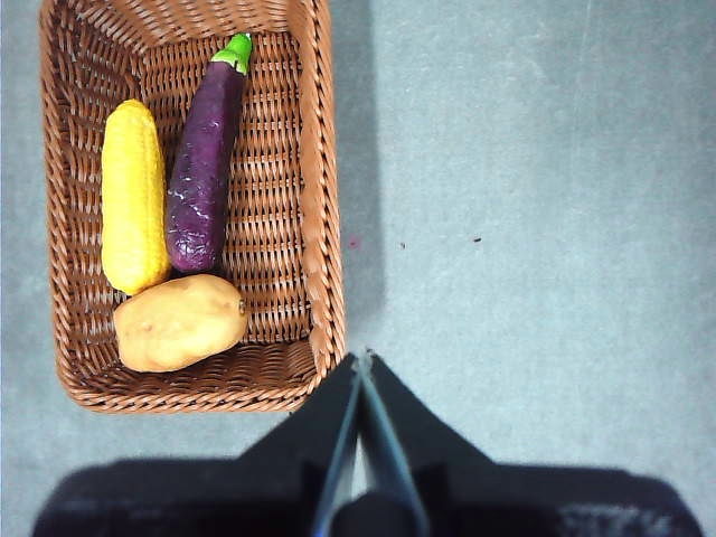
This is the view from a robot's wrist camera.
On a centred gripper, which side is a bumper pad against the eggplant least needed, left or right?
(A) left (B) right
(B)
Scanning the photo from its right edge to its left, does the centre come after or before the potato?
(A) after (B) before
(B)
To make the centring error on the corn cob worse, should the camera be rotated right or left?
(A) left (B) right
(B)
